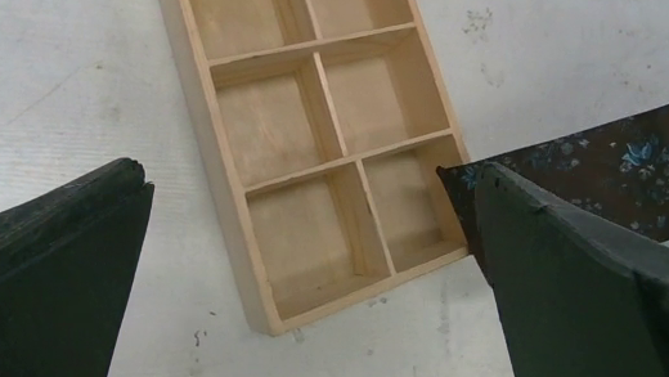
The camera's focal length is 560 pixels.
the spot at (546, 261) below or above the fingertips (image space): below
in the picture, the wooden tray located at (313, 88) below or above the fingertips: above
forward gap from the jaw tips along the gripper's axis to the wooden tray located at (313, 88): 16.5 centimeters
